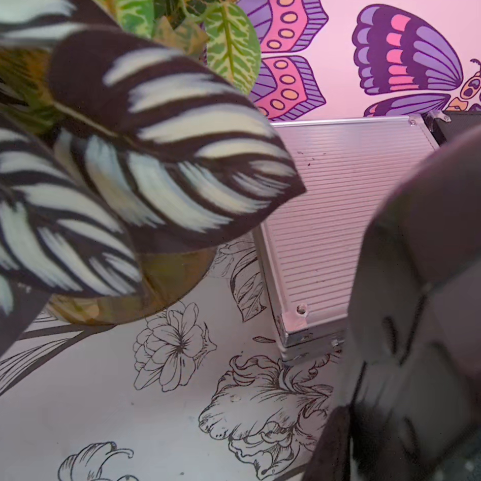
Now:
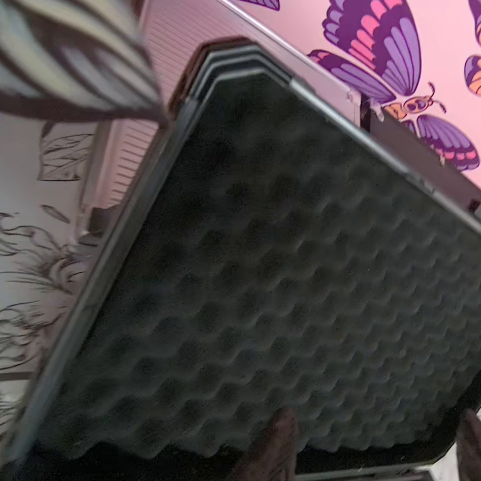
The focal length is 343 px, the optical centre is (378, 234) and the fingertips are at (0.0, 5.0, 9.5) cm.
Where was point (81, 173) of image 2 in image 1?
[265, 302]
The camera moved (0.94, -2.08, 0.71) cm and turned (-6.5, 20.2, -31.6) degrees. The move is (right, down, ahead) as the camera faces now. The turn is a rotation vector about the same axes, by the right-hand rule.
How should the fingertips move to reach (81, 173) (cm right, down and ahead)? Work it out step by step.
In image 1: (265, 302)
Lens distortion: small, but non-square pixels can throw off triangulation
Depth ≈ 23.5 cm
Right of the camera ≈ -20.4 cm
Down from the camera ≈ -3.9 cm
From the fingertips = (right, down, depth) − fingertips = (-20.4, -3.9, 23.5) − (0.0, 5.0, 9.5) = (-20.4, -8.9, 14.0) cm
If I closed now, would that point be between the fingertips? no
